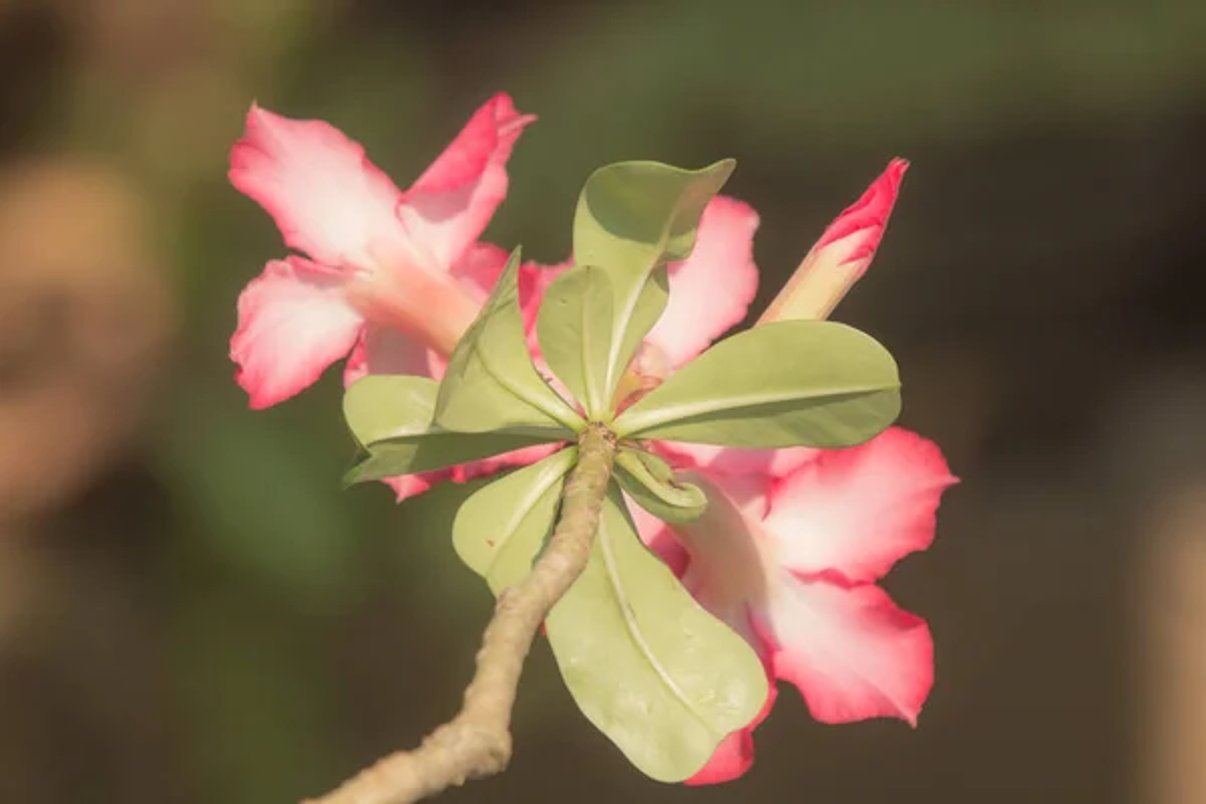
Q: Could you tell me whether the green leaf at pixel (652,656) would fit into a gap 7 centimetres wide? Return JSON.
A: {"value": true}
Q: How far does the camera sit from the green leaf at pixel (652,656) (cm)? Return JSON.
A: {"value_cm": 48.1}
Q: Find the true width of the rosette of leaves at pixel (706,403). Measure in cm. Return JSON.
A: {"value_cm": 12.1}
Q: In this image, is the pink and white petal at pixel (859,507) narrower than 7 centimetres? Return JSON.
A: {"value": true}
